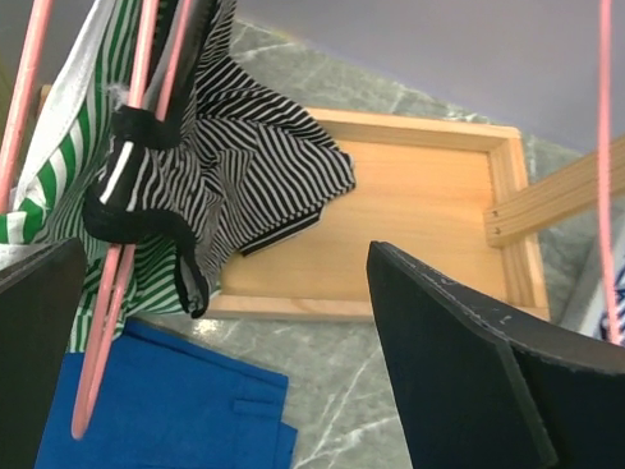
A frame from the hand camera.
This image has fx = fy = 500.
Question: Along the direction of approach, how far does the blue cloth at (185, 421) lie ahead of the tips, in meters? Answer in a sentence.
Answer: The axial distance from the jaws to the blue cloth at (185, 421) is 0.052 meters.

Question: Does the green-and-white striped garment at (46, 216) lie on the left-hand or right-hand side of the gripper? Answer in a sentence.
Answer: Aligning the TCP with the green-and-white striped garment at (46, 216) requires a shift to the left.

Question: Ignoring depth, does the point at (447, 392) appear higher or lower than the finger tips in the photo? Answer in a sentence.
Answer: In the photo, the point at (447, 392) appears lower than the finger tips.

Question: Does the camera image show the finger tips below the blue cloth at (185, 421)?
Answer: No.

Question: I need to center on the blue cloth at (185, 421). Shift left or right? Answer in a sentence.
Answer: In the photo, the blue cloth at (185, 421) is found to the left of the gripper.

